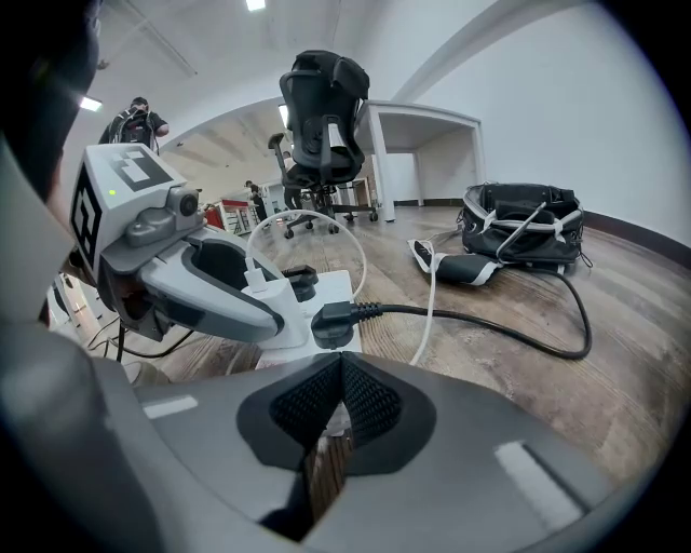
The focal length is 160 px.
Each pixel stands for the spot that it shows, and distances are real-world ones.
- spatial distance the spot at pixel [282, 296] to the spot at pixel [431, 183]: 7.1 ft.
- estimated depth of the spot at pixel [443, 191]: 5.0 ft.
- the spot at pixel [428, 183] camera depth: 5.6 ft.
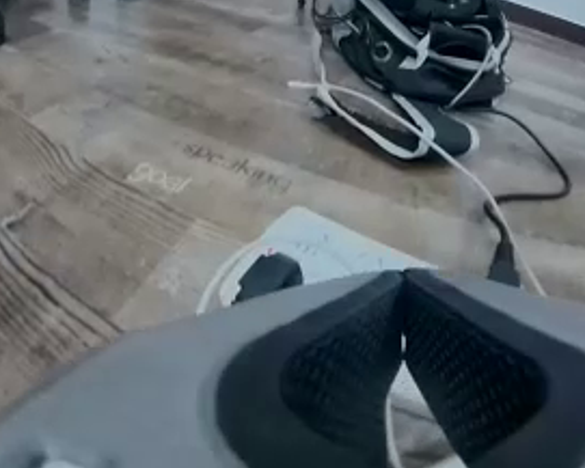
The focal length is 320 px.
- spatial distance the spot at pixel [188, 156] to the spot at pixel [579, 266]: 1.3 ft.
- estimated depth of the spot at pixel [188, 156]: 1.1 ft.
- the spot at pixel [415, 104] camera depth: 1.3 ft.
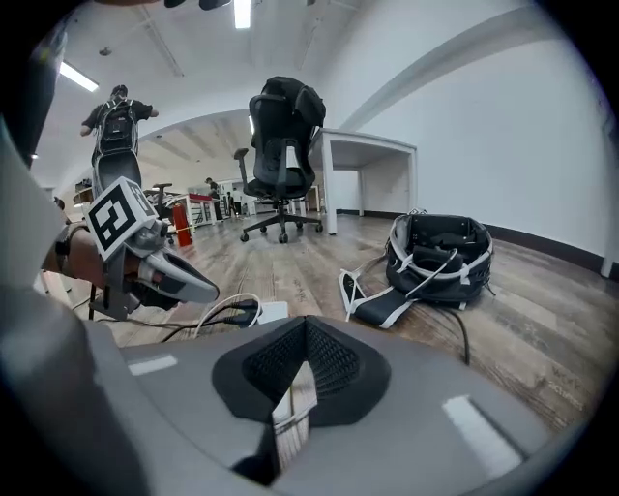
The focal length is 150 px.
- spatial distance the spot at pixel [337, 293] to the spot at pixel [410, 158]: 5.0 ft.
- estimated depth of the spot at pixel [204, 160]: 15.2 ft.
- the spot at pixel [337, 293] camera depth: 1.2 ft.
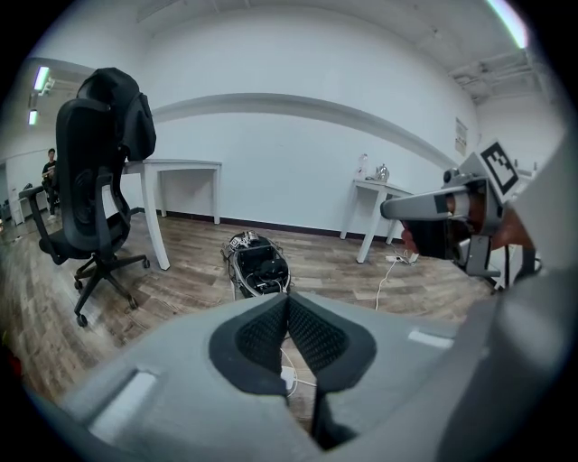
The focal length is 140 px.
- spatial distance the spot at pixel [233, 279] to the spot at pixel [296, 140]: 4.7 ft.
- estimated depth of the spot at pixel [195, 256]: 3.3 ft.
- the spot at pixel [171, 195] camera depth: 5.0 ft.
